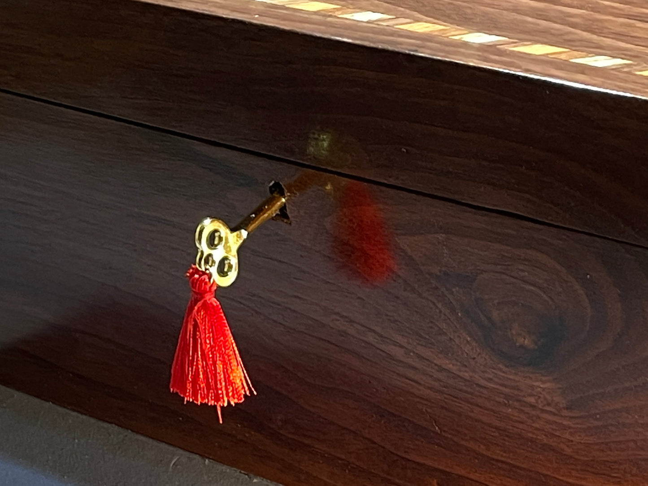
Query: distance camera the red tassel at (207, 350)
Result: Somewhere near 33.8 centimetres.
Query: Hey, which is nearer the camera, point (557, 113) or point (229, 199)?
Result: The nearer one is point (557, 113).
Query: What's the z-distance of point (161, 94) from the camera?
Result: Point (161, 94) sits about 33.4 centimetres away.
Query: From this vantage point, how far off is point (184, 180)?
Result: It's about 35.0 centimetres away.
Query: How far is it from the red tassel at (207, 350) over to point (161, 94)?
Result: Roughly 6.6 centimetres.
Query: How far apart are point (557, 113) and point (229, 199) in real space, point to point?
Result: Somewhere around 9.5 centimetres.
